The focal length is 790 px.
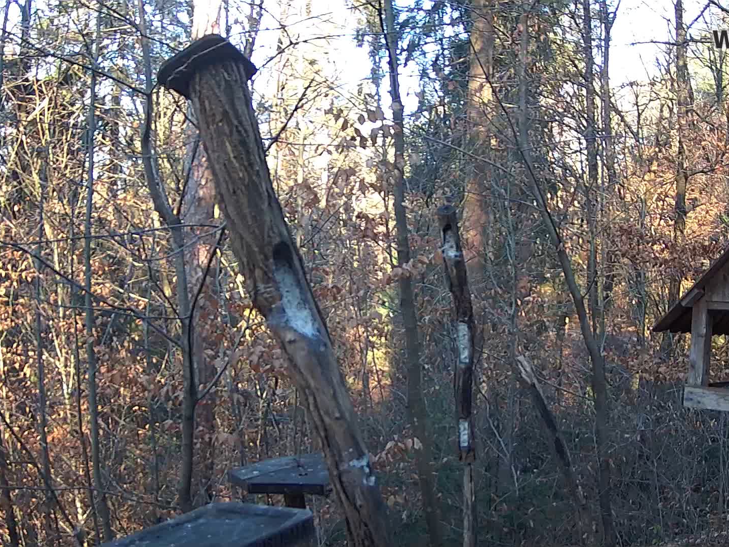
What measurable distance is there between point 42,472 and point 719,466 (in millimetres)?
6801

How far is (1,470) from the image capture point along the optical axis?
23.5ft

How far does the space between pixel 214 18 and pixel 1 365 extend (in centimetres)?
439

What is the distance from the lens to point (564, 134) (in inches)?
330

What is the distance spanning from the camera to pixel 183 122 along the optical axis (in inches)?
305

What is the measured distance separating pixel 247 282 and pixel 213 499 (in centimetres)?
404

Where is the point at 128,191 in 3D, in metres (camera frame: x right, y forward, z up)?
(-2.45, 8.22, 0.85)

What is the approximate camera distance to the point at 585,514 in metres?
6.78

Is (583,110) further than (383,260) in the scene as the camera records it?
No

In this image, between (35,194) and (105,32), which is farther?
(35,194)

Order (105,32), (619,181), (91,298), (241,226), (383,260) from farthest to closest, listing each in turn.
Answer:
(383,260), (619,181), (91,298), (105,32), (241,226)

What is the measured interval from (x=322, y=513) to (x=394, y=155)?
12.6 feet

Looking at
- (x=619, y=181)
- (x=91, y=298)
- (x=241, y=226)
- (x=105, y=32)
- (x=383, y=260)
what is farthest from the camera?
(x=383, y=260)

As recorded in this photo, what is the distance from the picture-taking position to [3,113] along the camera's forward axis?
7249mm

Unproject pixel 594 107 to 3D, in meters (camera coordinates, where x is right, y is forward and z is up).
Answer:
(2.34, 8.09, 1.69)

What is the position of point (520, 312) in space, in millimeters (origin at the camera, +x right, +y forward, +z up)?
(1754, 8960, -442)

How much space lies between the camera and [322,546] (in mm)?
7709

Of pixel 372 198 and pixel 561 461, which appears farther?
pixel 372 198

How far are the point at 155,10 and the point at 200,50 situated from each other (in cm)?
311

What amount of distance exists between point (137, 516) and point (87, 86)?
4320 mm

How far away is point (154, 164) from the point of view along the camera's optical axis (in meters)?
6.03

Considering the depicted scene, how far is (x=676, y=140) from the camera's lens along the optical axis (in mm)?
9162

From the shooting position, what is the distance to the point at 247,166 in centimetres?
346
